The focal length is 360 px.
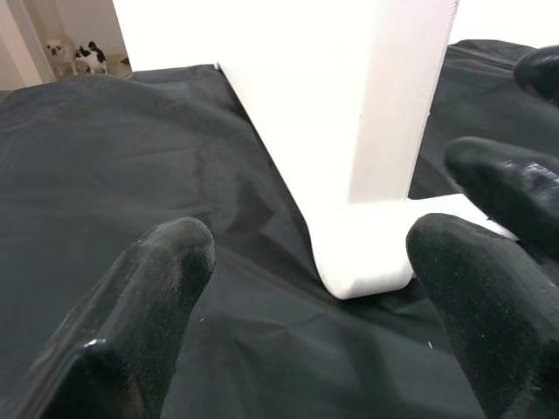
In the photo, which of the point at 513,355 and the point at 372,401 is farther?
the point at 372,401

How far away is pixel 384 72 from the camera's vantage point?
13.8cm

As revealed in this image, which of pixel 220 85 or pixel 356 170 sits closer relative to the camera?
pixel 356 170

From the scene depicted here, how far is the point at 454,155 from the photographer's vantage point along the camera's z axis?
4.95 inches

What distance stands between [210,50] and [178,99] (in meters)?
0.169

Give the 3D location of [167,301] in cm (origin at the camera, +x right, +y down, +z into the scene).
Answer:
(-2.3, 1.9, 7.2)

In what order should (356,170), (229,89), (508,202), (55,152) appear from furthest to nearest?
(229,89)
(55,152)
(356,170)
(508,202)

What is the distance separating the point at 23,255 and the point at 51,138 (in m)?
0.165

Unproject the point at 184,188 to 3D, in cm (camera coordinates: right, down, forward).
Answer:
(-8.4, -1.8, 30.3)

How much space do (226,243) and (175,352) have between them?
0.179 metres

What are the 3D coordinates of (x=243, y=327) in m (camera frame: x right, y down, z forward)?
(-0.023, 0.067, 0.202)

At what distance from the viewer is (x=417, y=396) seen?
17.1cm

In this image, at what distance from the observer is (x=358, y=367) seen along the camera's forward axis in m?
0.183

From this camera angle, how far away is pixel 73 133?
1.212 feet

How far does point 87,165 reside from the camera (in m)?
0.326

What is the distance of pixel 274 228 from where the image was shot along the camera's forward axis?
26.9 centimetres

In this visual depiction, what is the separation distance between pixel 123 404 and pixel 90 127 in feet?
1.260

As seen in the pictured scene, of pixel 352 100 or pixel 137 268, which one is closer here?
pixel 137 268

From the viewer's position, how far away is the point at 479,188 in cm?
11.9

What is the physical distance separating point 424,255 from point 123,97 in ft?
1.411

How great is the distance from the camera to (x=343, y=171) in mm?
167

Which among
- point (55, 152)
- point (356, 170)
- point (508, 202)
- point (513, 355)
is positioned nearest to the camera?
point (513, 355)

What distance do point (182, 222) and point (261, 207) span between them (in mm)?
195
